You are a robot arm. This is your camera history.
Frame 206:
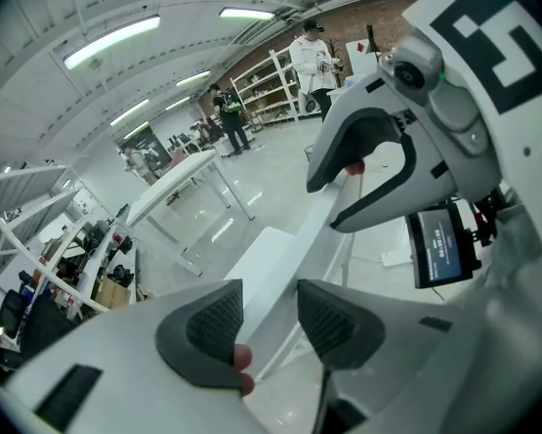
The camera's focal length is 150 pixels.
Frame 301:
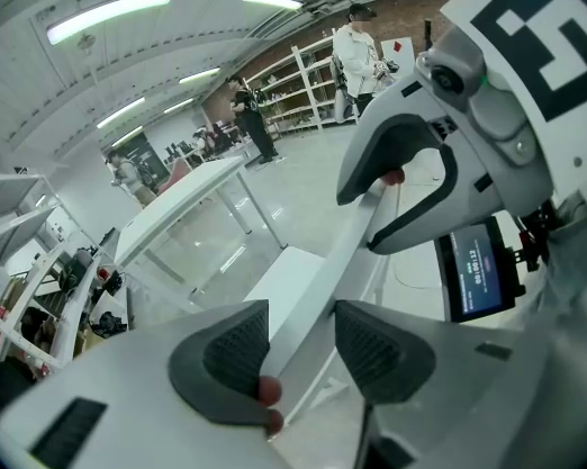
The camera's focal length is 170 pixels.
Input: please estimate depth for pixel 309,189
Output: 1.87m
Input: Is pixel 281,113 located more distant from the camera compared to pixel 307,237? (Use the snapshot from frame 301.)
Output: Yes
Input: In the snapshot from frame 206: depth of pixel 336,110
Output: 0.09m
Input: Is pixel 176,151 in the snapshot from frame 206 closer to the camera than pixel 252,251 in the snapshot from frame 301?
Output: No
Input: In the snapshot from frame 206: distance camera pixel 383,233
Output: 0.91m
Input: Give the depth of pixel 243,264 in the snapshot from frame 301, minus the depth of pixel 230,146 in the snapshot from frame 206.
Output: -2.02m
